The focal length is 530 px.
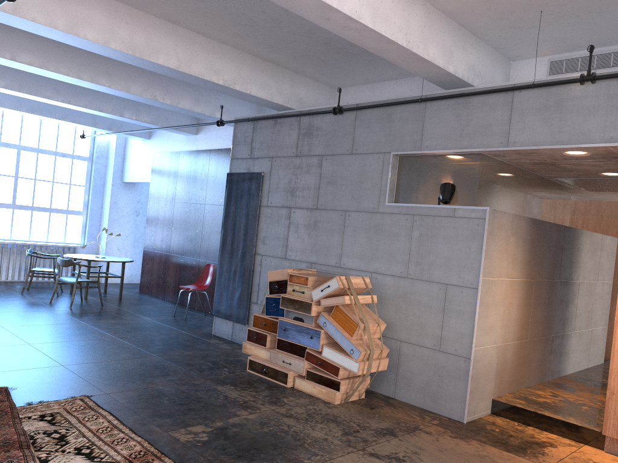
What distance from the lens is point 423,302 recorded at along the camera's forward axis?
5.69 m

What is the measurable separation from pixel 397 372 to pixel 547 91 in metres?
3.22

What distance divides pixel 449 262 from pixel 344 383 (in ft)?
5.38

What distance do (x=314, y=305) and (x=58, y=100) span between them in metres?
6.23

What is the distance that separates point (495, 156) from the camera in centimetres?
561

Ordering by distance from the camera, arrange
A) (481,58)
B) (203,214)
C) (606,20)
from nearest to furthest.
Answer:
1. (606,20)
2. (481,58)
3. (203,214)

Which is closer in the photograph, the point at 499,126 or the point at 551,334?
the point at 499,126

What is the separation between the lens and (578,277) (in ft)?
23.8

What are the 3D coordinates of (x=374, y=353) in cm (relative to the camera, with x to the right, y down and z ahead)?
(44, 113, 545)

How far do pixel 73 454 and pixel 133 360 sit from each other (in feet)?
8.92

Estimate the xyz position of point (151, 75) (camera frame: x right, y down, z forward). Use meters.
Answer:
(-2.70, -2.51, 7.99)

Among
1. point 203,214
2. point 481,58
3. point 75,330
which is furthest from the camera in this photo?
point 203,214

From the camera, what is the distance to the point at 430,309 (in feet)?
18.5

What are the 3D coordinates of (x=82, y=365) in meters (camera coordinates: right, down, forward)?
(-2.75, 1.35, 5.90)

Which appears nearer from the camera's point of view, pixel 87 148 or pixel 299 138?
pixel 299 138

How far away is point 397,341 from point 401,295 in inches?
20.2

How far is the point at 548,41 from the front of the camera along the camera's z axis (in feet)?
18.4

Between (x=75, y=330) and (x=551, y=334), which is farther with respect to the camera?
(x=75, y=330)

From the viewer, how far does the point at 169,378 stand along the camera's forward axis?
575 cm

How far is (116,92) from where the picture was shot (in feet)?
25.6

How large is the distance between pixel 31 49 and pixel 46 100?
237cm

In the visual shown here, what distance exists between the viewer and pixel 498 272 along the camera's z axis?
552cm

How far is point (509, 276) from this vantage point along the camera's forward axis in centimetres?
572
